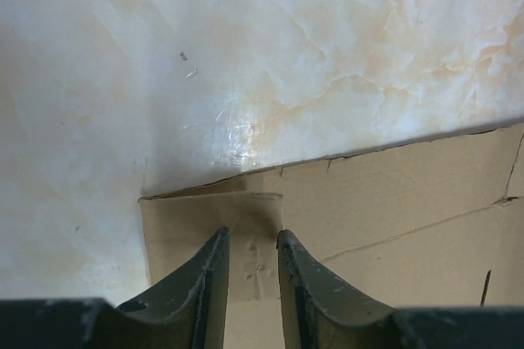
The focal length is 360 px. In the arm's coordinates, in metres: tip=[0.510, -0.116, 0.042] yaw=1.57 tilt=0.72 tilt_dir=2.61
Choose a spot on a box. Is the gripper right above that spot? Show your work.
Box: at (424, 223)
Going straight down, the gripper lands at: (238, 222)
Gap right in the picture ~ 0.130 m
Gap up in the picture ~ -0.022 m
Picture right, in the arm's axes = (cos(yaw), sin(yaw)) = (cos(1.57), sin(1.57)) = (0.001, 1.000)
Picture up, in the arm's axes = (-sin(yaw), cos(yaw)) = (-1.000, 0.001)
Move = gap right * picture right + gap up * picture up = 0.130 * (0.001, 1.000) + (-0.022) * (-1.000, 0.001) = (0.022, 0.130) m
New position = tip + move = (0.510, -0.116) + (0.022, 0.130) = (0.532, 0.014) m
Distance to move = sqrt(0.022**2 + 0.130**2) = 0.132 m
Lined up (within 0.02 m)? 0.132 >= 0.02, so no
